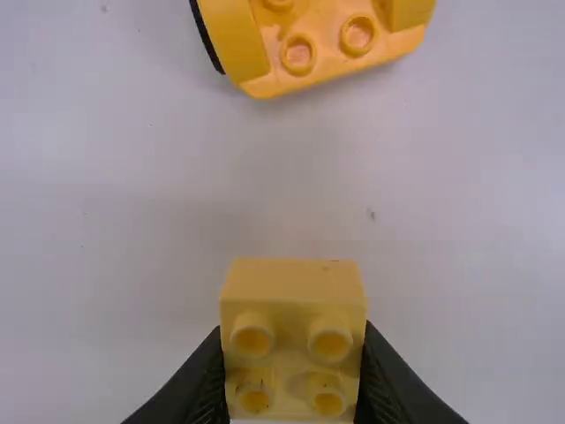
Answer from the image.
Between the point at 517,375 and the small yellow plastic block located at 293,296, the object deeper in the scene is the point at 517,375.
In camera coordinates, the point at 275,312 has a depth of 7.7 centimetres.
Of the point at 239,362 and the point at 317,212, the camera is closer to the point at 239,362.
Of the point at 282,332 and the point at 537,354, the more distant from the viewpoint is the point at 537,354.
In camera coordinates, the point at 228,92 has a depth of 11.5 centimetres.
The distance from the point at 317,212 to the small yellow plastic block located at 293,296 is 5.1 centimetres.
